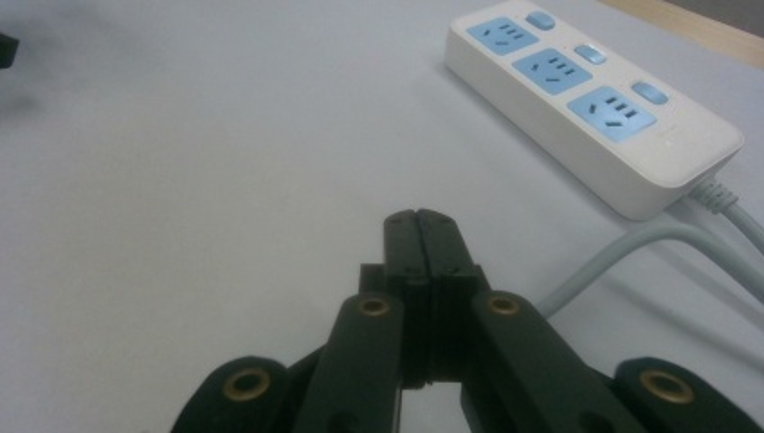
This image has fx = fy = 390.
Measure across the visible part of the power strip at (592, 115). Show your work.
Real span ~ 16.1 cm
Endpoints: (450, 26), (697, 182)
Apparent span = sqrt((697 - 450)**2 + (182 - 26)**2) = 292 px
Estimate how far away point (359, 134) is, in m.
0.23
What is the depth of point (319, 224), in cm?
19.8
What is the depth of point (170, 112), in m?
0.24
